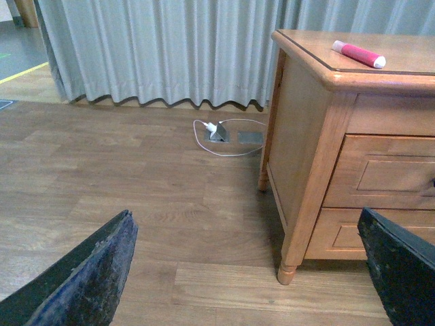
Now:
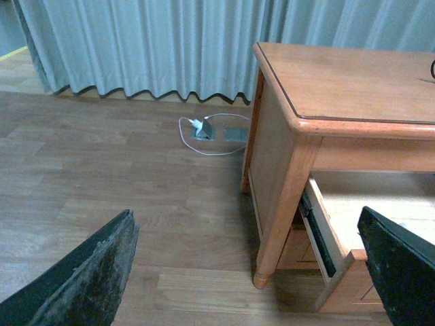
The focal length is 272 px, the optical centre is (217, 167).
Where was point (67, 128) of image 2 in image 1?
[82, 132]
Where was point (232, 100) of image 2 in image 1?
[245, 107]
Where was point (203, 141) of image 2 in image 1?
[218, 143]
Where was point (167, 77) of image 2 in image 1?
[180, 85]
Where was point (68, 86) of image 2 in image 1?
[84, 95]
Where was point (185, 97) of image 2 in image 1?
[198, 104]
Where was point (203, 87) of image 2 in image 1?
[216, 94]
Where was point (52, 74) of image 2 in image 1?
[69, 83]
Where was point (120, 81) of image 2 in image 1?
[134, 89]
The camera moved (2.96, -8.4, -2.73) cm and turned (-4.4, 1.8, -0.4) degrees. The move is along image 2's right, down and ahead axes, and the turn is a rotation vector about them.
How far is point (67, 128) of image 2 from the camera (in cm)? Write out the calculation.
In image 1: (82, 132)
Lens distortion: small
Corrected for the turn = (82, 132) rotated by (4.4, -1.8, 0.4) degrees = (70, 109)
Shift in y = 109 − 128 = -19 px
Pixels from centre = 109 − 167 = -58 px
Depth = (focal length × move down − pixels from centre × move ahead) ÷ shift = (272 × (-8.4) − (-58) × (-2.73)) ÷ (-19) = (-2284.8 − 158.34) ÷ (-19) = -2443.14 ÷ (-19) = 128.6 cm
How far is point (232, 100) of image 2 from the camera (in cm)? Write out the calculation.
In image 1: (245, 107)
Lens distortion: small
Corrected for the turn = (245, 107) rotated by (4.4, -1.8, 0.4) degrees = (237, 85)
Shift in y = 85 − 100 = -15 px
Pixels from centre = 85 − 167 = -82 px
Depth = (focal length × move down − pixels from centre × move ahead) ÷ shift = (272 × (-8.4) − (-82) × (-2.73)) ÷ (-15) = (-2284.8 − 223.86) ÷ (-15) = -2508.66 ÷ (-15) = 167.2 cm
